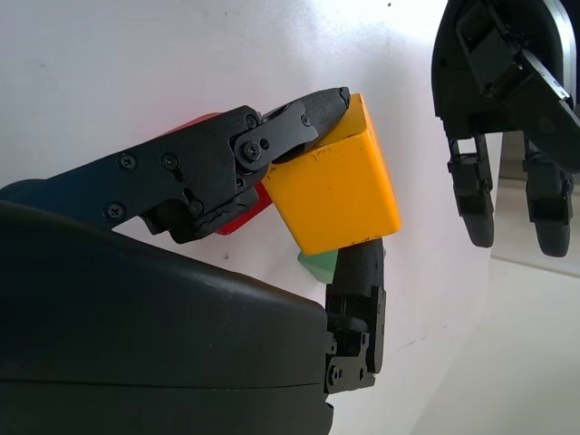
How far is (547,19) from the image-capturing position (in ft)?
0.671

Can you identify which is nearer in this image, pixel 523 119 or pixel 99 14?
pixel 99 14

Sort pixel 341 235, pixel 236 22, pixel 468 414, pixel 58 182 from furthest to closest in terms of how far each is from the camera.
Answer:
pixel 468 414, pixel 236 22, pixel 341 235, pixel 58 182

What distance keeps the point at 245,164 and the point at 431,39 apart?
0.386m

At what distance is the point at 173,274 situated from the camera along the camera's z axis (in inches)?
2.44

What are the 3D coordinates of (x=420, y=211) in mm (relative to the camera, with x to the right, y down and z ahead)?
(156, -9, 454)

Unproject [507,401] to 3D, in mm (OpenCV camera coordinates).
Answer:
(501, 434, 839)

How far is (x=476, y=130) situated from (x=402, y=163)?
0.389 ft

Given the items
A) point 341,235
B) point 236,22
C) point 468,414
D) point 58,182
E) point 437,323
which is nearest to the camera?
point 58,182

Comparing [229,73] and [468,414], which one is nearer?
[229,73]

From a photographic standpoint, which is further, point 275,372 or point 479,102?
point 479,102

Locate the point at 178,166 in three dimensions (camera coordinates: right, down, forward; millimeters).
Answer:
(-27, -12, 79)

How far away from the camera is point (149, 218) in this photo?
84mm

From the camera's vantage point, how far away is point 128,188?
0.072 meters

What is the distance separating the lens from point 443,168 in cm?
48.5

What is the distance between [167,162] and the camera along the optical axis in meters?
0.079

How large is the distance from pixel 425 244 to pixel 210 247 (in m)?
0.350

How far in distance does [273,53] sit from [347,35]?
86mm

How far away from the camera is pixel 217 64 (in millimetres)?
202

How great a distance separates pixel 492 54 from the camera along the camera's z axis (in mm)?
217

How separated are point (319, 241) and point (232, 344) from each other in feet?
0.229

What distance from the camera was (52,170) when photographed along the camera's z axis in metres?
0.150
